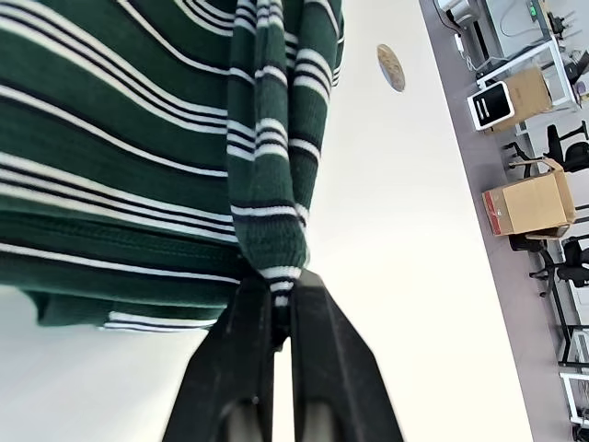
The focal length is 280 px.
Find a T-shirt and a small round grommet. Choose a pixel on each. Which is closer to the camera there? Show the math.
T-shirt: at (138, 138), depth ≈ 11.6 cm
Small round grommet: at (392, 66), depth ≈ 29.6 cm
Comparison: 11.6 < 29.6
Answer: T-shirt
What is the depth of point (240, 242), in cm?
8.6
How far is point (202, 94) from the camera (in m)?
0.13
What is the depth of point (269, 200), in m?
0.08
